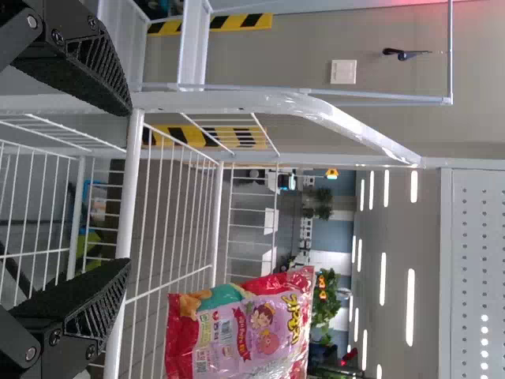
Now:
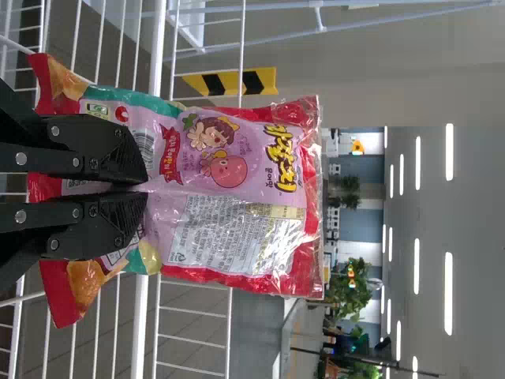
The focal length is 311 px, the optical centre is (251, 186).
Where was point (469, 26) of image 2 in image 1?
[425, 110]
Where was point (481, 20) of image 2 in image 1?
[434, 107]
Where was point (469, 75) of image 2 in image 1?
[426, 147]
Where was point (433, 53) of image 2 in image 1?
[398, 129]
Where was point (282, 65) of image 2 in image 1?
[272, 125]
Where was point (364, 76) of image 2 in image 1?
[341, 142]
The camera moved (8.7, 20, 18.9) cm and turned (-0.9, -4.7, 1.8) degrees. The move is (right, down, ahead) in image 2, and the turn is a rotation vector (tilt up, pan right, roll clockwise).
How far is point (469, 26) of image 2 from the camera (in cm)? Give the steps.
In image 1: (425, 110)
Lens distortion: small
Without the rotation = (425, 110) rotated by (0.9, 4.7, -1.8) degrees = (458, 95)
Parallax in y = 95 - 26 = 69 px
Pixels from centre = 95 - 186 = -91 px
Depth = (focal length · move down - pixels from centre · move ahead) / parallax = (311 · 20 - (-91) · 18.9) / 69 = (6220 - (-1719.9)) / 69 = 7939.9 / 69 = 115.1 cm
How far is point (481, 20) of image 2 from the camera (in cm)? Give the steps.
In image 1: (434, 107)
Lens distortion: small
Without the rotation = (434, 107) rotated by (0.9, 4.7, -1.8) degrees = (468, 91)
Parallax in y = 91 - 20 = 71 px
Pixels from centre = 91 - 186 = -95 px
Depth = (focal length · move down - pixels from centre · move ahead) / parallax = (311 · 20 - (-95) · 18.9) / 71 = (6220 - (-1795.5)) / 71 = 8015.5 / 71 = 112.9 cm
